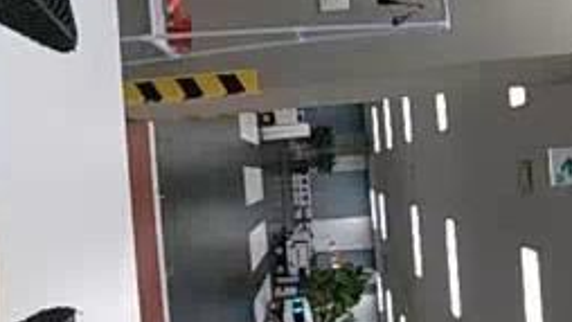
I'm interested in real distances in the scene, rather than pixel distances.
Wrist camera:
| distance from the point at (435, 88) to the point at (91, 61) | 2.3 m |
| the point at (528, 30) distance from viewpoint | 2.1 m |
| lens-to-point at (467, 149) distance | 5.6 m |
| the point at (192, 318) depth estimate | 3.7 m |
